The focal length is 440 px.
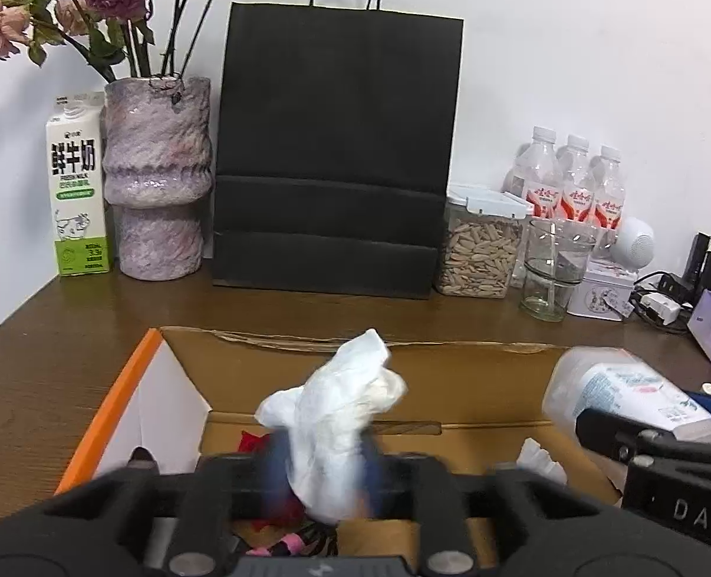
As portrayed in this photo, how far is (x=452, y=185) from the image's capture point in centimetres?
56.3

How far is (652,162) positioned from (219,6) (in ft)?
2.243

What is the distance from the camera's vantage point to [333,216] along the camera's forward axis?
18.83 inches

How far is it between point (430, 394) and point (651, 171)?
1.969ft

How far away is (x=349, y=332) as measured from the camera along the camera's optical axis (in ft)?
1.404

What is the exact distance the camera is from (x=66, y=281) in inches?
18.35

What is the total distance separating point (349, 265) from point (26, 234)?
517 millimetres

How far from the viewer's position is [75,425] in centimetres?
25.2

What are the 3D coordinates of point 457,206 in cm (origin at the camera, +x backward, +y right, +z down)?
(-49.0, 11.7, -9.5)

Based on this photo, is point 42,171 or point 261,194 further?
point 42,171

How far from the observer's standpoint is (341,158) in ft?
1.505

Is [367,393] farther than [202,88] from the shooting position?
No

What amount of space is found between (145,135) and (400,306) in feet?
1.111

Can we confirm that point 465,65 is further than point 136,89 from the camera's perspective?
Yes

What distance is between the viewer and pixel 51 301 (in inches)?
16.42

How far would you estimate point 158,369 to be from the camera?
9.03 inches

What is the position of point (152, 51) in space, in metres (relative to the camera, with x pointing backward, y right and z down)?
(-0.404, -0.219, -0.272)
